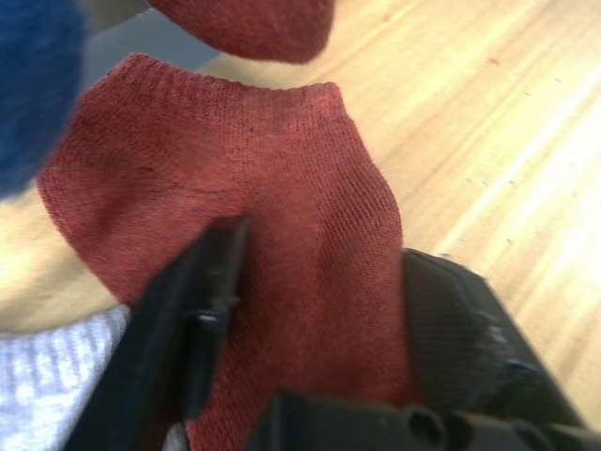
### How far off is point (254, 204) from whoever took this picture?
10.4cm

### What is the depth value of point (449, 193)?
14.1cm

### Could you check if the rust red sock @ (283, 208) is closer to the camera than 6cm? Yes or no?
no

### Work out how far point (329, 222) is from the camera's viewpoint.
9.9cm

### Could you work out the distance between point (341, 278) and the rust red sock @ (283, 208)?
2.5cm

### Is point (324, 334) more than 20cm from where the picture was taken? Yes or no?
no

